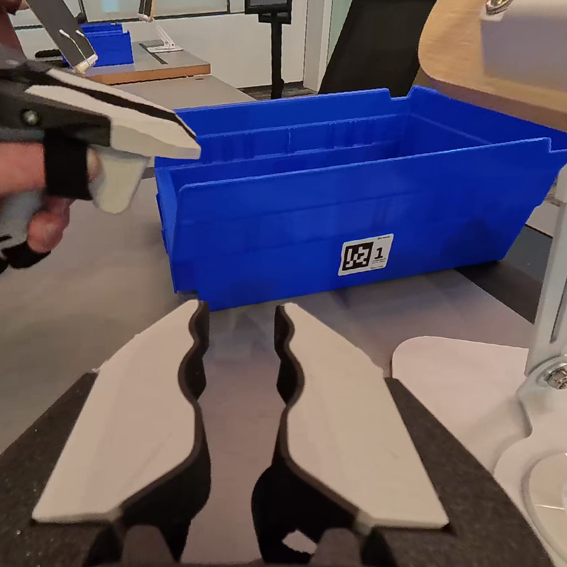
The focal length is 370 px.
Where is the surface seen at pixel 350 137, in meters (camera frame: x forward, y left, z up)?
(0.454, -0.069, 0.156)

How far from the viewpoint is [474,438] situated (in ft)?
0.656

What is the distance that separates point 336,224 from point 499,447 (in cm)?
16.4

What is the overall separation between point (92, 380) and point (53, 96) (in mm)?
174

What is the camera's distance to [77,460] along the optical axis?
6.2cm

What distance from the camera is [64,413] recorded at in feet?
0.237

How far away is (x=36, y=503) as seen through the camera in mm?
54

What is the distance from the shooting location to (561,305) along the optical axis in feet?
0.630

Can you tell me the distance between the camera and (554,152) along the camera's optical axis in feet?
0.959

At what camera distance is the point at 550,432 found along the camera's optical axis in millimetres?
200

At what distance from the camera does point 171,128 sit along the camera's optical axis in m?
0.227

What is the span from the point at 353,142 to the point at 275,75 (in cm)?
149.3

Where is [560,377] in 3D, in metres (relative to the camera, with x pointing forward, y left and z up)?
(0.208, -0.143, -0.051)

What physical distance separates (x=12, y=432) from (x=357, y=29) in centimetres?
141.2

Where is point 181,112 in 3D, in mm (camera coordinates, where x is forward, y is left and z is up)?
(385, 103, 163)

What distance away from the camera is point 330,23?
4.830 metres

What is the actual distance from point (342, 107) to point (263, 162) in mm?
99
